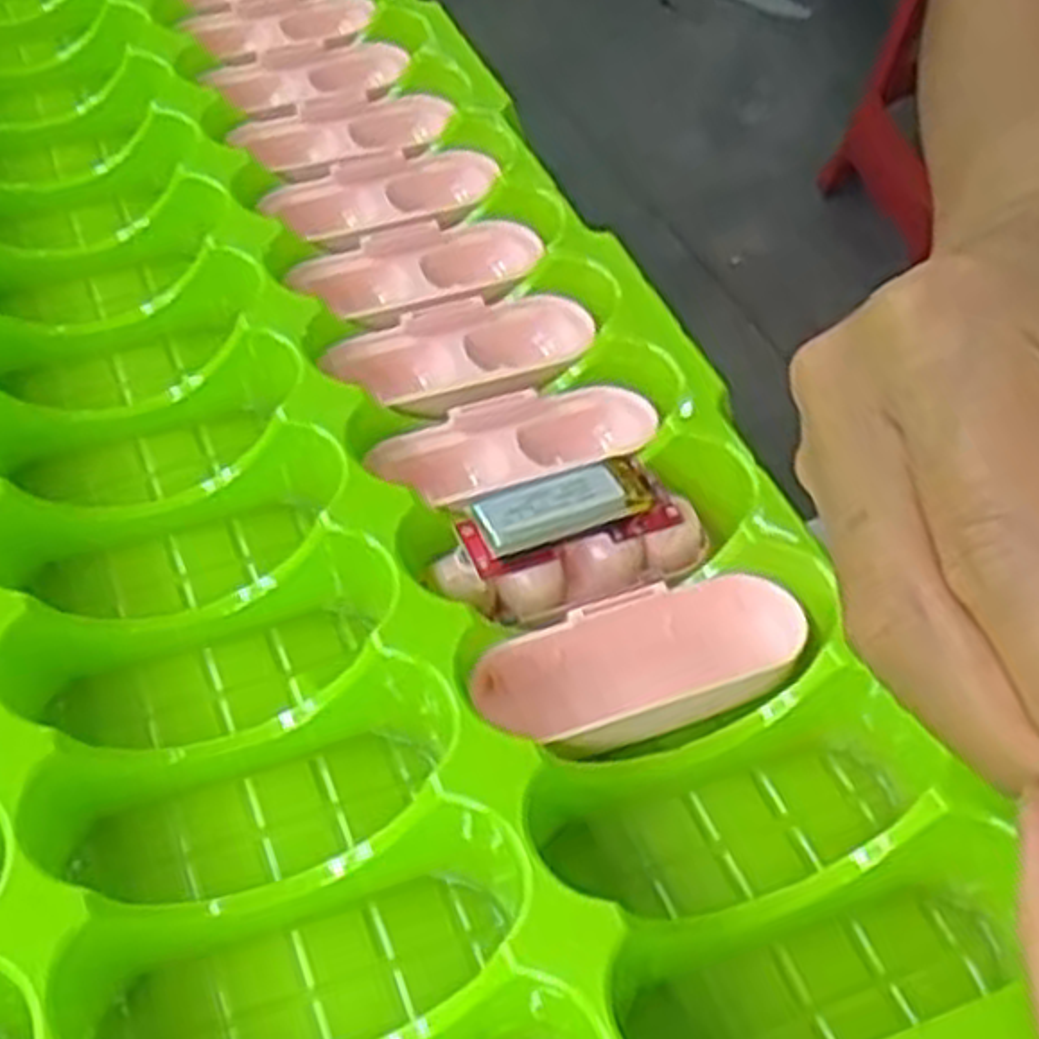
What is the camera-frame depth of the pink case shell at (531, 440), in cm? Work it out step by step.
Edge pixels: (384, 480), (650, 401)
Actual size parallel to the image plane: about 5.9 cm
Size in the image = sqrt((650 - 384)^2 + (480 - 401)^2) = 277 px
Focal length: about 1290 px
Distance from the camera = focal length * actual size / size in the image = 1290 * 5.9 / 277 = 27.5 cm
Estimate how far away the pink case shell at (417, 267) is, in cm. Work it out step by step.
Edge pixels: (301, 292), (535, 233)
Actual size parallel to the image plane: about 5.8 cm
Size in the image = sqrt((535 - 301)^2 + (292 - 233)^2) = 241 px
Distance from the camera = focal length * actual size / size in the image = 1290 * 5.8 / 241 = 31.0 cm
